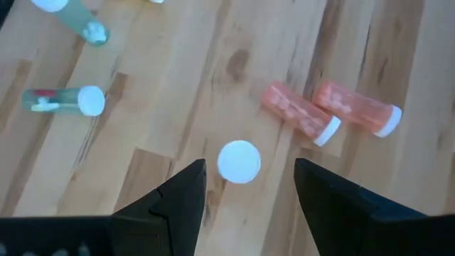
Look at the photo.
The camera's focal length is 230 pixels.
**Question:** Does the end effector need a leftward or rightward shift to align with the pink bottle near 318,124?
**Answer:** right

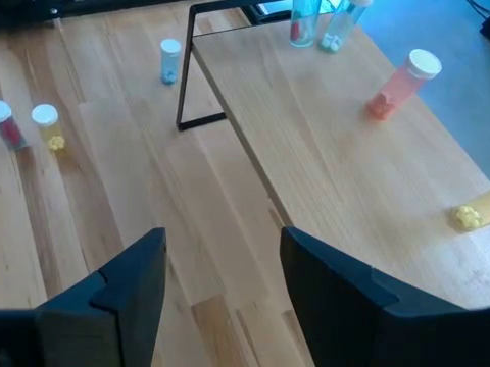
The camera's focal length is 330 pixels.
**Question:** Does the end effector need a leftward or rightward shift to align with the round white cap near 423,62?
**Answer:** right

